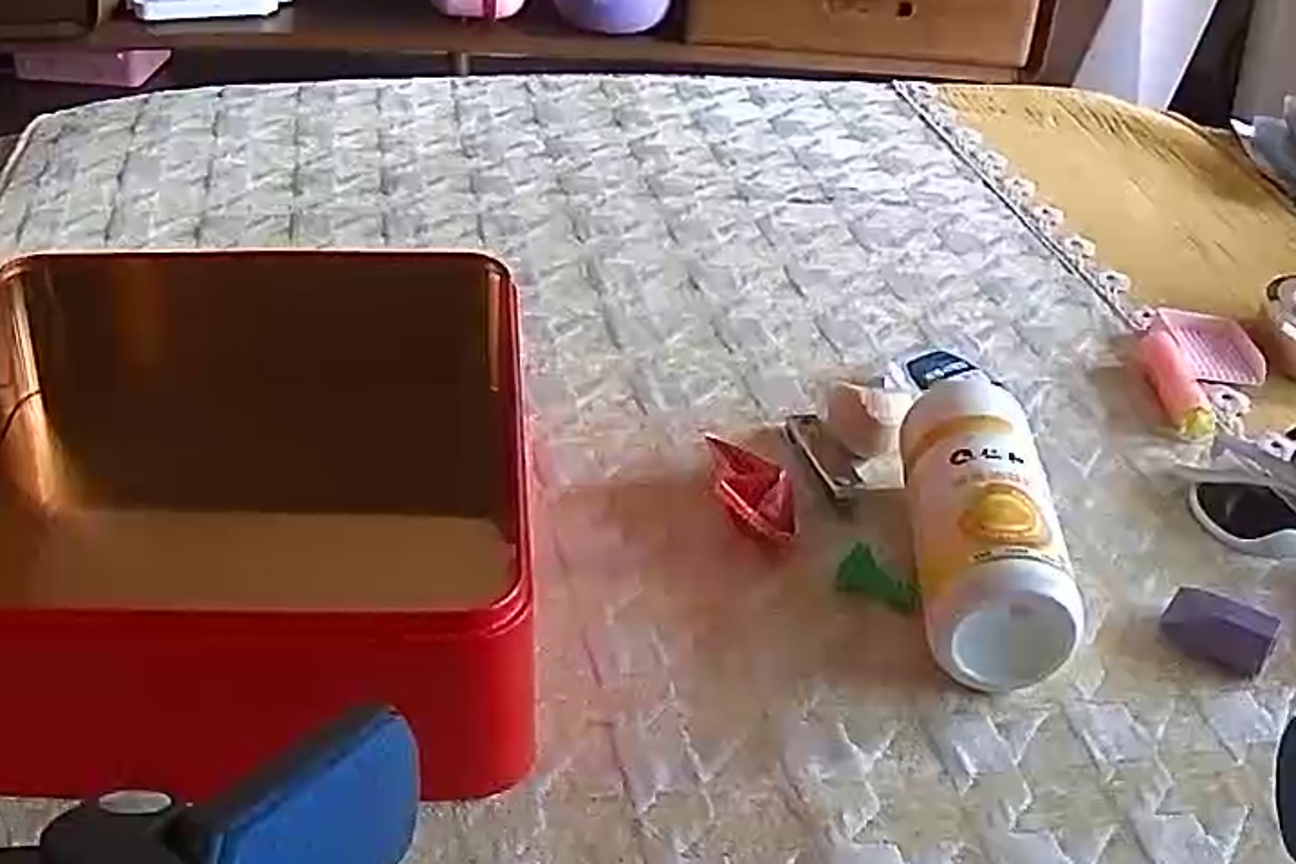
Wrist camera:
(1) If I put my fingers on the left side of the purple block near <1210, 626>, from the camera's view, are they between the purple block near <1210, 626> and the white bottle near <1000, 603>?
Solution: yes
(2) If the purple block near <1210, 626> rolls and bumps the white bottle near <1000, 603>, does the white bottle near <1000, 603> get pushed right or left as the camera sees it?
Solution: left
(3) If a grasp were aimed at the exact centre of this view, on which side of the red tin box near <188, 504> would the gripper close, right or left?
Solution: right
